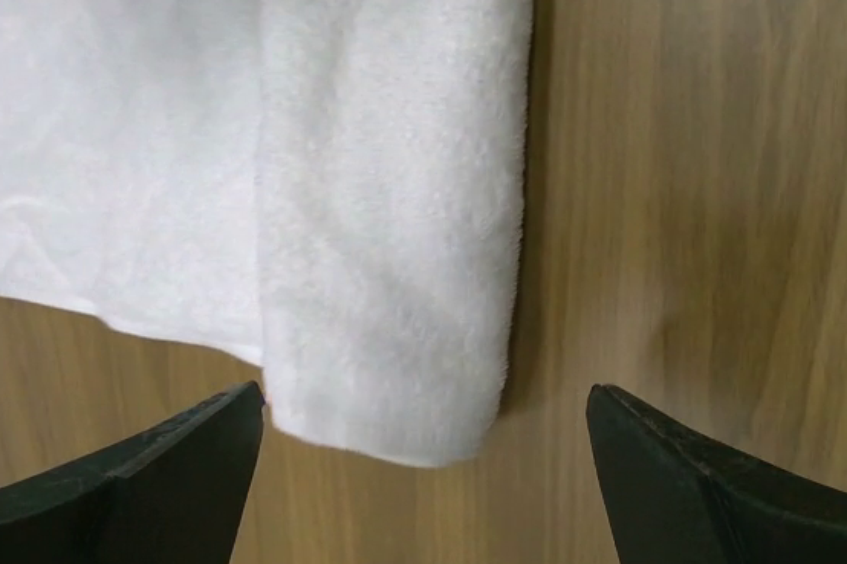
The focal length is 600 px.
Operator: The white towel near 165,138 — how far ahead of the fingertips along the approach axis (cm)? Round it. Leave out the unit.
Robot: 16
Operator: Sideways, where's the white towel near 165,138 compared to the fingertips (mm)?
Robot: left: 124
